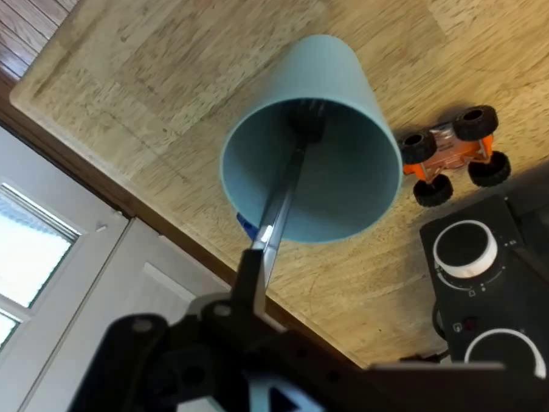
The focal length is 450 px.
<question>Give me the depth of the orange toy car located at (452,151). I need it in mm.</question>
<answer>That's 313mm.</answer>
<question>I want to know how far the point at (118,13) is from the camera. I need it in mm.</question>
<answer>That's 314mm.</answer>
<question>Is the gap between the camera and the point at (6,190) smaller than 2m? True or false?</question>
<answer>true</answer>
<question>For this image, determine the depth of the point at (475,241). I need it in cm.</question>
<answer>Approximately 30.6cm.</answer>
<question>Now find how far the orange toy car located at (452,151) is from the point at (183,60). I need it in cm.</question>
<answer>roughly 20.5cm</answer>
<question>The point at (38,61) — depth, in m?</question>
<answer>Depth: 0.350m.</answer>
